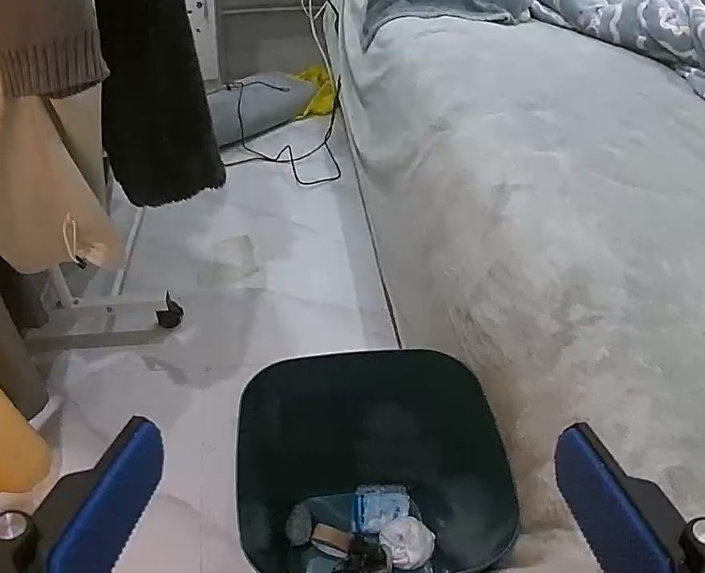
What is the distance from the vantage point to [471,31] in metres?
0.84

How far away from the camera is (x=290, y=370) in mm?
449

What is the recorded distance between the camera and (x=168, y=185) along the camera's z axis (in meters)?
0.64

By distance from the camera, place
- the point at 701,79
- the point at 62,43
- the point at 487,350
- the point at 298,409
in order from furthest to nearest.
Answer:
the point at 701,79, the point at 298,409, the point at 487,350, the point at 62,43

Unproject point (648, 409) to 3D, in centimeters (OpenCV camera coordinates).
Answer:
(17.3, 7.2, 24.6)

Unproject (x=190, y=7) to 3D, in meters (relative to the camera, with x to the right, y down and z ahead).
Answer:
(-0.546, -0.935, 1.404)

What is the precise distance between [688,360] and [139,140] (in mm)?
643

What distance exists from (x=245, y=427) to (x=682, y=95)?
886 mm

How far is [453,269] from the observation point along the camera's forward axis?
488 mm

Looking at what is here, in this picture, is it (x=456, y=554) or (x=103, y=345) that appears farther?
(x=103, y=345)

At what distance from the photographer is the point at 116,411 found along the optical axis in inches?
27.95

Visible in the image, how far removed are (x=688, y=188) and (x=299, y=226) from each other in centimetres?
81.4

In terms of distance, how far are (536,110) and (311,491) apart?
0.56 m

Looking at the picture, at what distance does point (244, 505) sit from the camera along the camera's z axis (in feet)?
1.16

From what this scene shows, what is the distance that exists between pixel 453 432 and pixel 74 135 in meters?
0.52

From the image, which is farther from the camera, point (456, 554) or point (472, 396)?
point (456, 554)

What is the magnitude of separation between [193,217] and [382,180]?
0.51m

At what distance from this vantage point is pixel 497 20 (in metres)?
0.95

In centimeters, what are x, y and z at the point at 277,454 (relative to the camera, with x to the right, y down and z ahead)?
(-8.1, 17.9, 50.1)

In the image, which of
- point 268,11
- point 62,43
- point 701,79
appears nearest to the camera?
point 62,43

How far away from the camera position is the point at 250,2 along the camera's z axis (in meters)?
1.58

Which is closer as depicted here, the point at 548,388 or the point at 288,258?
the point at 548,388

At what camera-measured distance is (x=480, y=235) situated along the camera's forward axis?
0.45 m
